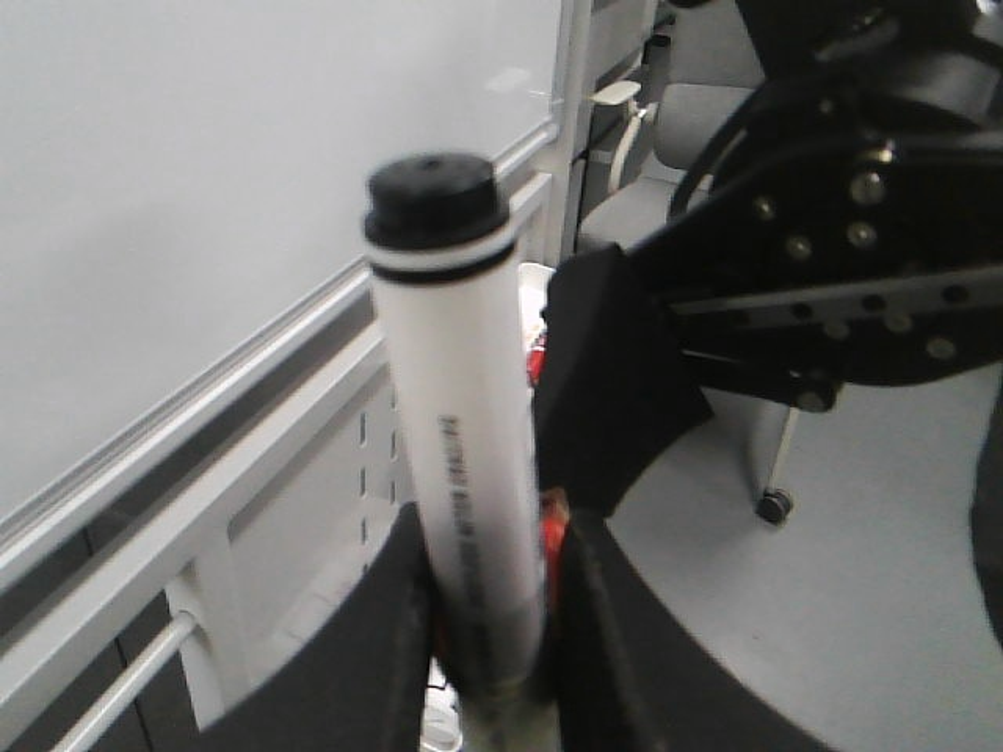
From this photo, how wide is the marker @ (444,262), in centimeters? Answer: Best guess: 1.5 centimeters.
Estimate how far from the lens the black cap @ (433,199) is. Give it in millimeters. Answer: It's about 73 millimeters away.
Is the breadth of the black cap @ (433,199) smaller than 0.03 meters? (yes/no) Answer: yes
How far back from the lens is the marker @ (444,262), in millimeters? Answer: 76 millimeters.
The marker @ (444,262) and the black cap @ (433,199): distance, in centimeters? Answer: The distance is about 0.6 centimeters.
